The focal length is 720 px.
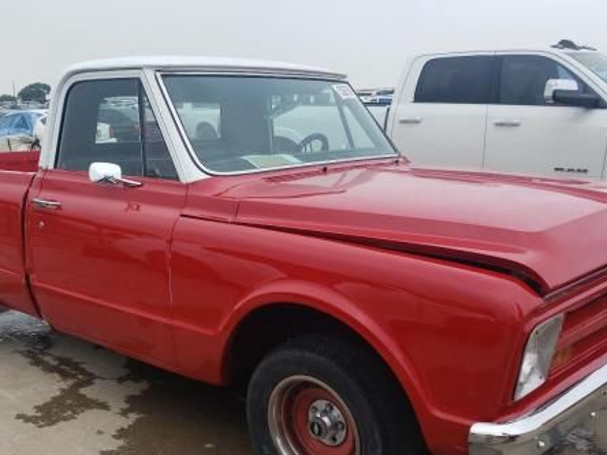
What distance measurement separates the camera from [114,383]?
4209mm

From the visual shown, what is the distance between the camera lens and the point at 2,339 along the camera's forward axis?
5000 millimetres

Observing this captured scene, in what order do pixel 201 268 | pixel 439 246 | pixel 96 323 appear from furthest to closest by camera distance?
pixel 96 323, pixel 201 268, pixel 439 246

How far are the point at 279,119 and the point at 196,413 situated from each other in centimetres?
164

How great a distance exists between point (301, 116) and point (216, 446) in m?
1.82

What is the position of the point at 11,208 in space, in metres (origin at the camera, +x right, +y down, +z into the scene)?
(-1.63, -0.11, 3.95)

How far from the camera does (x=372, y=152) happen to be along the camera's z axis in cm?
419

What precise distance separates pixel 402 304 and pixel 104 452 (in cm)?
182

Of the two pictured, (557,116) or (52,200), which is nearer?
(52,200)

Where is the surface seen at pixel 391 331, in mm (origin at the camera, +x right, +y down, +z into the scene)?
(298, 353, 2452)

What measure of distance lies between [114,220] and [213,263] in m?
0.70

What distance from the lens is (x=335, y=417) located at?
284 centimetres

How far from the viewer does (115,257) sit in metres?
3.37

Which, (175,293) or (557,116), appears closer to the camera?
(175,293)

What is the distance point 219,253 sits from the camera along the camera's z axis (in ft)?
9.66

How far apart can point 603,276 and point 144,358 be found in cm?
208

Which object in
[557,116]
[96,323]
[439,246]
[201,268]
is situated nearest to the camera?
[439,246]

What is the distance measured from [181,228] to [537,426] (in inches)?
64.2

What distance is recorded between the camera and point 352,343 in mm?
2708

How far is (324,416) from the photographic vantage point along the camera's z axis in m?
2.85

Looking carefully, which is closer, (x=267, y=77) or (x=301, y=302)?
(x=301, y=302)

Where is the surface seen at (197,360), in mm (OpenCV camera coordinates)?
(-473, 592, 3170)

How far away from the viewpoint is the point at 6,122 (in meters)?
18.1
